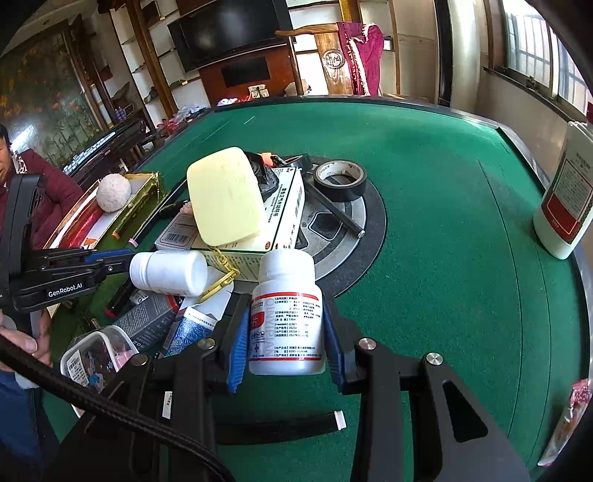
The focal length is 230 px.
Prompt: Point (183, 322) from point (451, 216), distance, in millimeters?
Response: 250 mm

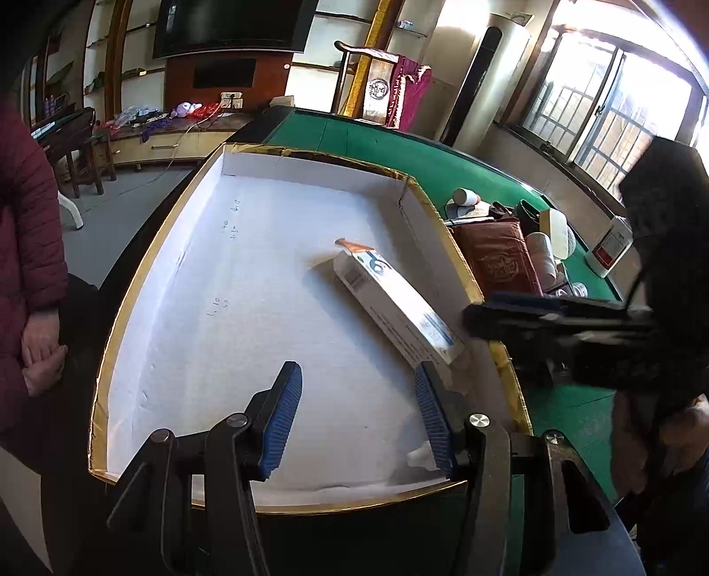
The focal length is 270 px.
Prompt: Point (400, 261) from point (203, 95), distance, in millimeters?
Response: 2272 mm

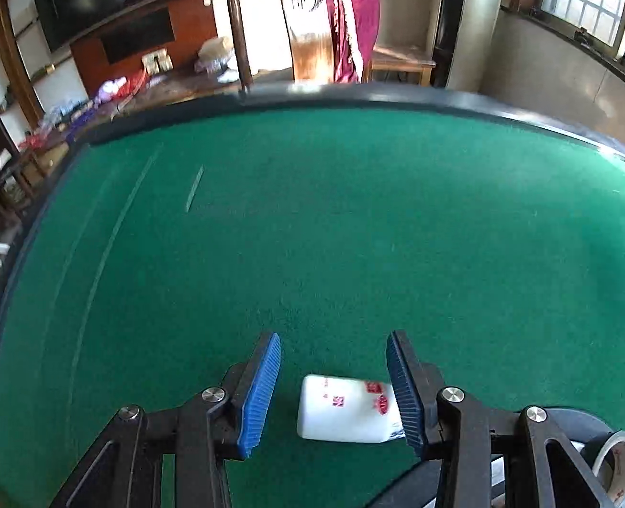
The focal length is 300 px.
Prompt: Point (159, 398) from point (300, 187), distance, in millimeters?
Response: 146 mm

